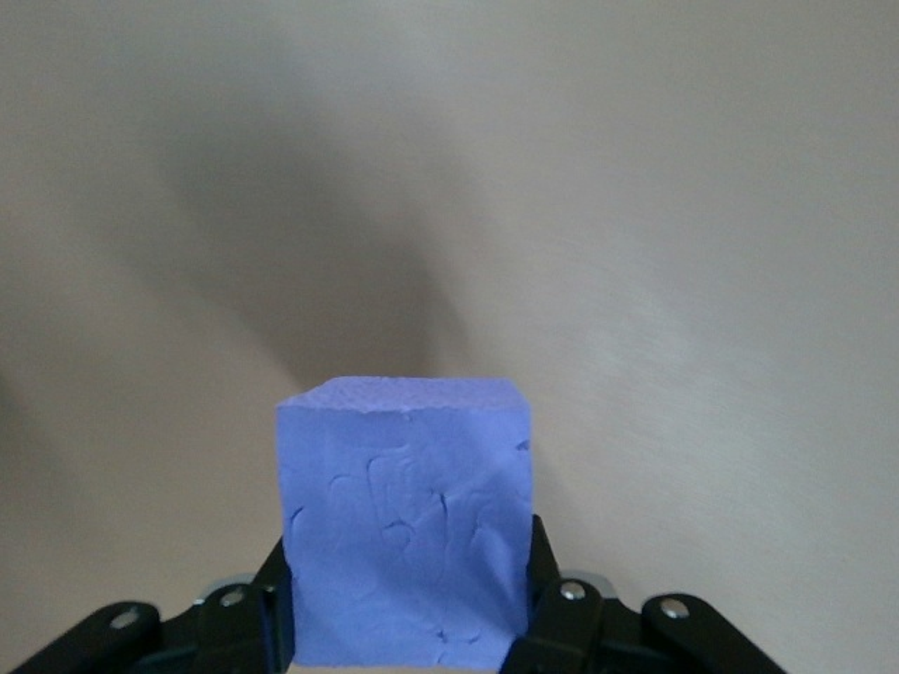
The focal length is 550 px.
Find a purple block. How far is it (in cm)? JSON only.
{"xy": [403, 473], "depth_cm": 13.1}
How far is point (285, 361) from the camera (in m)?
0.257
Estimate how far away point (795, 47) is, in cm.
22.1
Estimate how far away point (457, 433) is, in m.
0.129
